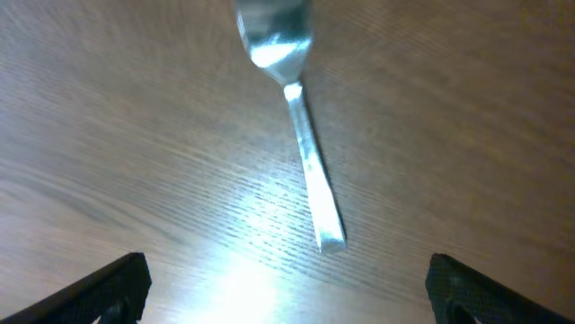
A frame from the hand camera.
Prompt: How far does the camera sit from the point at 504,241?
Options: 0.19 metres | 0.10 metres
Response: 0.19 metres

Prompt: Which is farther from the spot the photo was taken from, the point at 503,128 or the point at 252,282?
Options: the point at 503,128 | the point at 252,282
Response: the point at 252,282

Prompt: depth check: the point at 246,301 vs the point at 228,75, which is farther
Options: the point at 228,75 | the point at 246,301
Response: the point at 246,301

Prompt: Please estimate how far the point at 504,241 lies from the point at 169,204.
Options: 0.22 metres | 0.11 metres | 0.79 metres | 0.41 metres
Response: 0.22 metres

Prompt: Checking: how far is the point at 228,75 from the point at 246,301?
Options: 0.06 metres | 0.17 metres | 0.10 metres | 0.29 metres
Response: 0.17 metres

